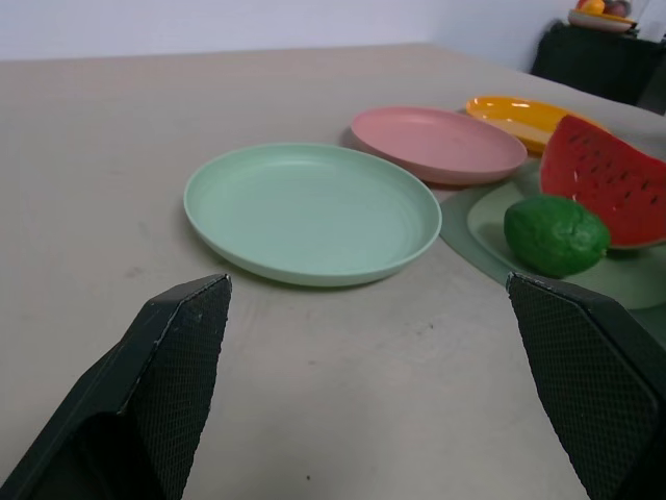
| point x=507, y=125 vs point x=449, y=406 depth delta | 13.7 inches |
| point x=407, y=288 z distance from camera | 10.3 inches |
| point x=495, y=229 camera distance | 12.6 inches |
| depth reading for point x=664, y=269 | 11.9 inches |
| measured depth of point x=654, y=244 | 11.0 inches |
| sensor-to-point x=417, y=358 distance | 8.6 inches |
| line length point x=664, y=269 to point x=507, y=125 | 11.8 inches |
